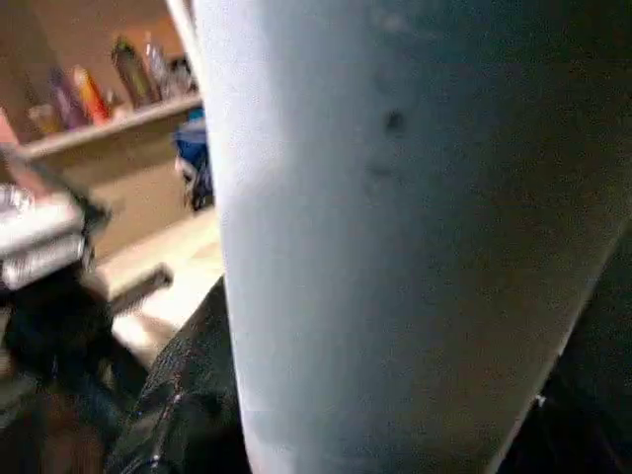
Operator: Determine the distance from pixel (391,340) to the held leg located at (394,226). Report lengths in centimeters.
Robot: around 1.7 centimeters
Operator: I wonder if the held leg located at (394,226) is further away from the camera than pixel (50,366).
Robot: no
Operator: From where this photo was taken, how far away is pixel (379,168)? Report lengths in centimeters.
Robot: around 4.3 centimeters
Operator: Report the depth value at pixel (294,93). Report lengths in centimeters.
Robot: around 4.2 centimeters
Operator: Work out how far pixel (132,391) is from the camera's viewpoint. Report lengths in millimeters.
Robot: around 259 millimeters
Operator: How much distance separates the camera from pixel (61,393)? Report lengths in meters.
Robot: around 0.267 meters
